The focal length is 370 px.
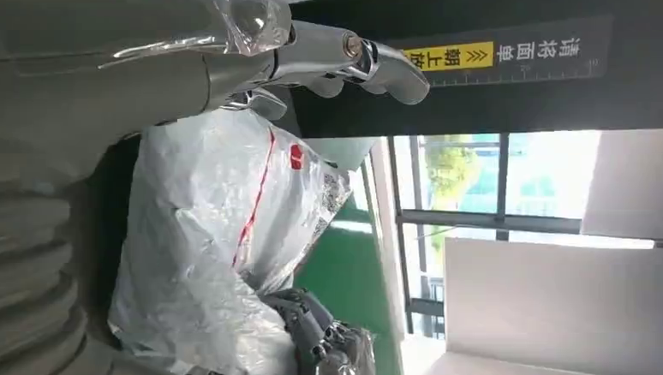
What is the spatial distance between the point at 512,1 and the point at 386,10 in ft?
0.362

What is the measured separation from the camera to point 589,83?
317mm

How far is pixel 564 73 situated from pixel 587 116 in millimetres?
47

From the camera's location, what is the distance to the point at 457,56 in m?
0.343

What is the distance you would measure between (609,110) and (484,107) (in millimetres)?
105

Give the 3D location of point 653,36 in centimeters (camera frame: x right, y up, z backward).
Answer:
(25.8, 12.1, -28.7)

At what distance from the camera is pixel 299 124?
1.400 ft

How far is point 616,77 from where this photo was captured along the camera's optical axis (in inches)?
12.12

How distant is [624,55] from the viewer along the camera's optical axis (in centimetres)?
29.9

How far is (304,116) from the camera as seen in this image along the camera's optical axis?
1.378 ft

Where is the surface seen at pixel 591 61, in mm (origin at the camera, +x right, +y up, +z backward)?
(224, 109, -309)

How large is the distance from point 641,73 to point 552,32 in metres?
0.079

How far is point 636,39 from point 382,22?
0.694 feet

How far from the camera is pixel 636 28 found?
289 mm

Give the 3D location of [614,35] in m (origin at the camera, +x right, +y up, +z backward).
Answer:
(0.234, 0.126, -0.296)

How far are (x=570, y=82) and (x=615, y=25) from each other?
5.2cm

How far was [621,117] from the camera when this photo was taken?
1.052 feet

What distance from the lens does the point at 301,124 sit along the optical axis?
0.426 m
